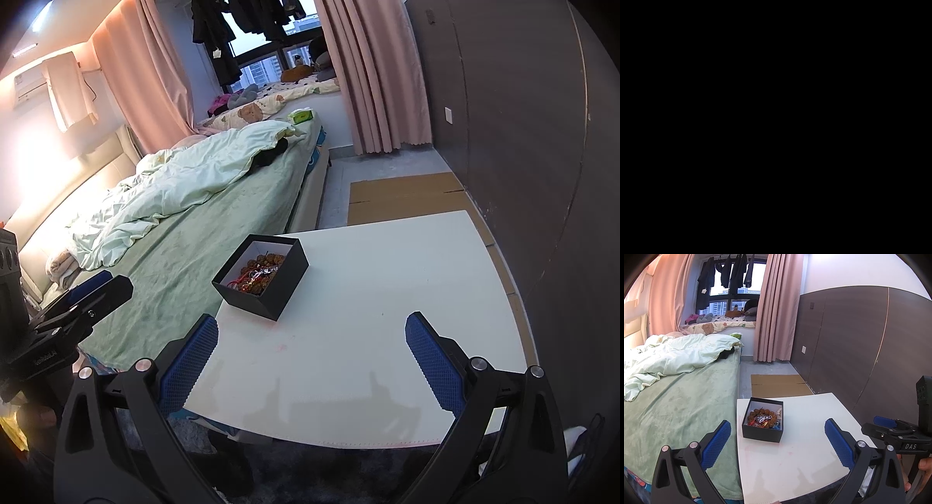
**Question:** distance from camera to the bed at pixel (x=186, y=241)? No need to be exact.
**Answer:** 617 millimeters

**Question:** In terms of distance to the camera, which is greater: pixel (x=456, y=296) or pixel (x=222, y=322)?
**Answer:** pixel (x=222, y=322)

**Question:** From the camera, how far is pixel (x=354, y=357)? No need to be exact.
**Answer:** 265 millimeters

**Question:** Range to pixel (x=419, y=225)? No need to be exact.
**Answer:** 395 millimeters

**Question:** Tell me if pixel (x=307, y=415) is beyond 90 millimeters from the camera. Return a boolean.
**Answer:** true

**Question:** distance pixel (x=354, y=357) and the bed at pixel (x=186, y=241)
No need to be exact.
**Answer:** 561 millimeters

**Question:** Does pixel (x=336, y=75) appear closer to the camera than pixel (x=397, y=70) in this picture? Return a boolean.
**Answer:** false

